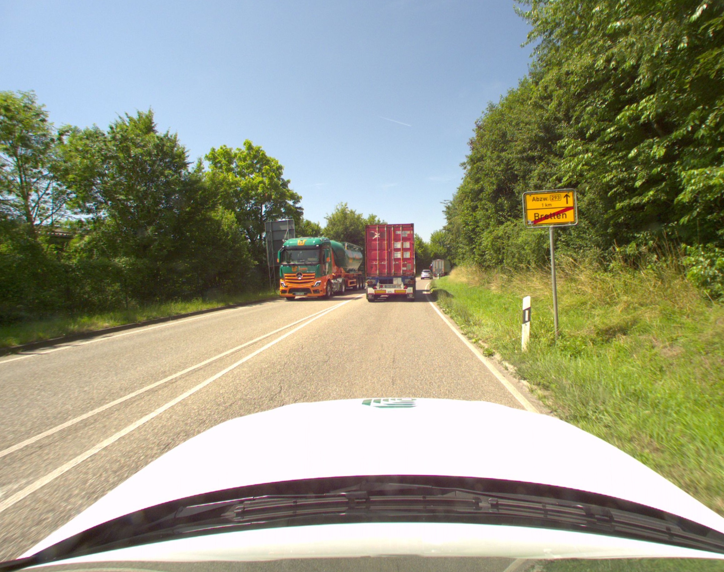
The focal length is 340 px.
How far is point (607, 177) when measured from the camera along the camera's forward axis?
339 inches

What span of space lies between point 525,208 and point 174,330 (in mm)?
9635

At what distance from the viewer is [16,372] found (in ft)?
20.0

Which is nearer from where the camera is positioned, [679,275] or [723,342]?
[723,342]

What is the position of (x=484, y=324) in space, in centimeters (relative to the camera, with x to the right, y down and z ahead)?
(313, 96, 839)

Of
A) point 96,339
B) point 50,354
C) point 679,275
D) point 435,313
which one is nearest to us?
point 679,275

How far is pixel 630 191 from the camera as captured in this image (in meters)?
7.77

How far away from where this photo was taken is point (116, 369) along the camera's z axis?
19.0ft

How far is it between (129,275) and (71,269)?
2.43m

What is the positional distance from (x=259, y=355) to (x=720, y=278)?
860cm

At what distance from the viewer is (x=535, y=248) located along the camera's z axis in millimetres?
12224

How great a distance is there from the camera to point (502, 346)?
5.85 metres

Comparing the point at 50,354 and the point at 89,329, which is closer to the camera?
the point at 50,354

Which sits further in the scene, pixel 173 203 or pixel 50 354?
pixel 173 203

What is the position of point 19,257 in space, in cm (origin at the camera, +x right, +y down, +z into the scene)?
(-1060, -89, 1119)

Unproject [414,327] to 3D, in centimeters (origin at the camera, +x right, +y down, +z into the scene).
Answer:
(141, 107, 881)

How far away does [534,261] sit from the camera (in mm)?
11884

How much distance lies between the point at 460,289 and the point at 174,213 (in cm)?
1713

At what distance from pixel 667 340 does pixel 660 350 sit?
1.07ft

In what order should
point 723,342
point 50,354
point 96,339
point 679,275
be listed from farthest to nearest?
point 96,339, point 50,354, point 679,275, point 723,342

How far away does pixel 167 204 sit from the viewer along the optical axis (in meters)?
19.0

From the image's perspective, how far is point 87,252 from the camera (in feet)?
56.6

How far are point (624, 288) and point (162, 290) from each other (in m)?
18.9
